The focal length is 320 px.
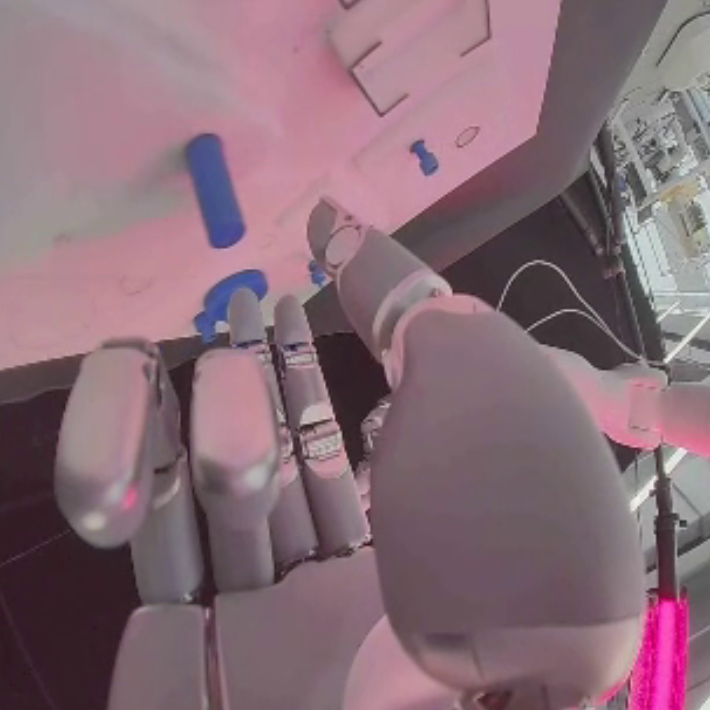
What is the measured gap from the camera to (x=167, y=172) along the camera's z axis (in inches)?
4.97

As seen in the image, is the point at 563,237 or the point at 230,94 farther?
the point at 563,237

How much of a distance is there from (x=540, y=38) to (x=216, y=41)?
200 millimetres

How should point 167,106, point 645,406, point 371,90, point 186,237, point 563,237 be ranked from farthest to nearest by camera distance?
point 563,237
point 645,406
point 186,237
point 371,90
point 167,106

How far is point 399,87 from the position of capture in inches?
5.23

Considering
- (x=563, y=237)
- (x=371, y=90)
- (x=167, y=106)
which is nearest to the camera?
(x=167, y=106)

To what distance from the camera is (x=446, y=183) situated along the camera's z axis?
29.9 cm

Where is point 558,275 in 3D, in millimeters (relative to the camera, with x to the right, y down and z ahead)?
(464, -151, 624)

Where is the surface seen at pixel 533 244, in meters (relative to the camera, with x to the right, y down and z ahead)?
(0.402, -0.205, 0.635)

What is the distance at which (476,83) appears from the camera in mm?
175

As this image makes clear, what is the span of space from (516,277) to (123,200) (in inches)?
28.06

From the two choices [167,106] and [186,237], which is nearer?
[167,106]

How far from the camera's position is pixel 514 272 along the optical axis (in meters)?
0.648

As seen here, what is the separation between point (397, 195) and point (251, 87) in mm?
178

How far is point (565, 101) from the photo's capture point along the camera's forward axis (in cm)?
24.0

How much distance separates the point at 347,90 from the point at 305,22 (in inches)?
1.81

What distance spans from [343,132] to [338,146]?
10 millimetres

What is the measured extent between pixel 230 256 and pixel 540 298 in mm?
659

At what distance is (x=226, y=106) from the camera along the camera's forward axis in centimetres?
11.8

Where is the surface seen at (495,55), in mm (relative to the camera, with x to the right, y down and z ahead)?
(86, -154, 155)

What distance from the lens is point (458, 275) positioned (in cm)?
68.2

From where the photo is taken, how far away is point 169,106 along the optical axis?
10.1 centimetres

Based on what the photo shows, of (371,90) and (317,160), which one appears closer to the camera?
(371,90)
